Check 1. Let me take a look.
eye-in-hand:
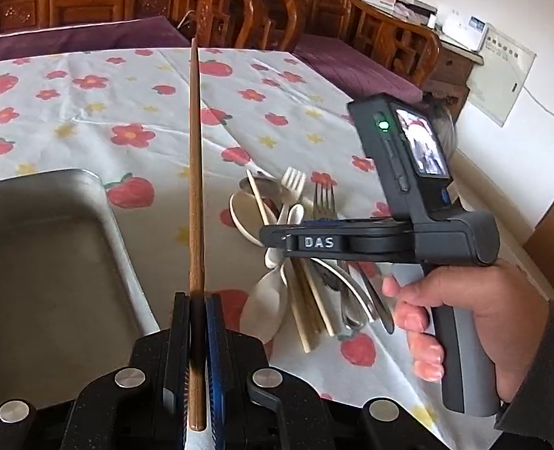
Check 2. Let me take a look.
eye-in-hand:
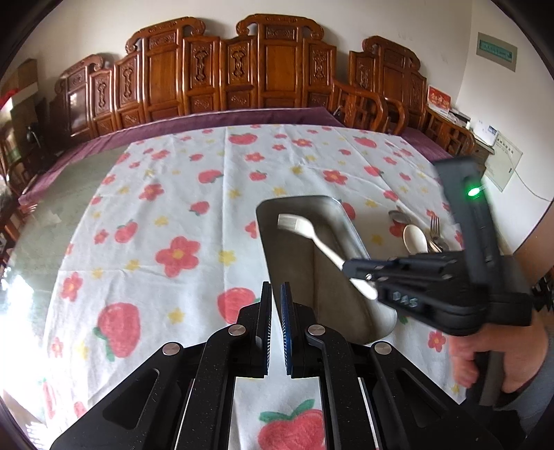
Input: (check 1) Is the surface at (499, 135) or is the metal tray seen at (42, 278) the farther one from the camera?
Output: surface at (499, 135)
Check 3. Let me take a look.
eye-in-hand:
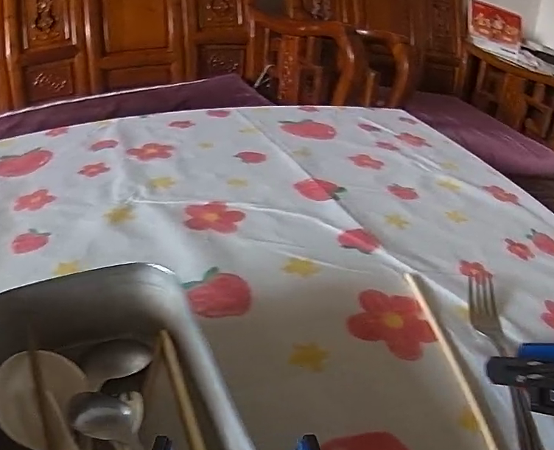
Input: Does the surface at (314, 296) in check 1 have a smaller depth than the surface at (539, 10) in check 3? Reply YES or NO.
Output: YES
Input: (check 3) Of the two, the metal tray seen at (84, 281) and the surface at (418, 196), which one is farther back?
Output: surface at (418, 196)
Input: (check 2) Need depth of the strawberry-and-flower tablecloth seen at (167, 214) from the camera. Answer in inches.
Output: 13.1
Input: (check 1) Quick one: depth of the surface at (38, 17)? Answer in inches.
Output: 36.0
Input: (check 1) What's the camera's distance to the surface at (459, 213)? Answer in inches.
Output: 8.1
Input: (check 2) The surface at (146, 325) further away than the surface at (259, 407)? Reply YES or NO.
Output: YES
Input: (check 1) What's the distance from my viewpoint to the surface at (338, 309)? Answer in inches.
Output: 12.8
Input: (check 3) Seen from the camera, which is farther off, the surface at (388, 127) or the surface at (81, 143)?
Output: surface at (388, 127)
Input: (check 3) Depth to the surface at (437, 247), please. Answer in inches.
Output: 16.0
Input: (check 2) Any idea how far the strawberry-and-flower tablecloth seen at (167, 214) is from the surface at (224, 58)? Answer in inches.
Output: 44.4
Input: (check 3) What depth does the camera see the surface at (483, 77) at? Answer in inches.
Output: 57.5
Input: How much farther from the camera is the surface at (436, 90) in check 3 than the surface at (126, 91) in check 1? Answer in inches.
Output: 41.6
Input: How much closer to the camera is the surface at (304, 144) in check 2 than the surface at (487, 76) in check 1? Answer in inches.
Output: 40.7
